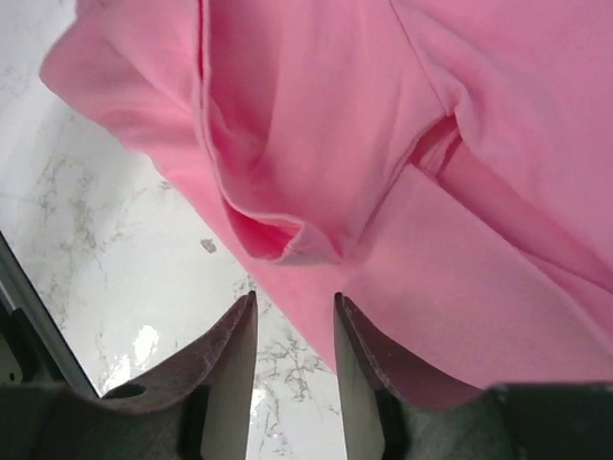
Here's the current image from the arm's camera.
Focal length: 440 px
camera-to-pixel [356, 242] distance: 0.182 m
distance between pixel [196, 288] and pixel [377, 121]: 0.130 m
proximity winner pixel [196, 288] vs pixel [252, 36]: pixel [252, 36]
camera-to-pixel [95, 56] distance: 0.244 m
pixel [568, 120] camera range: 0.151 m
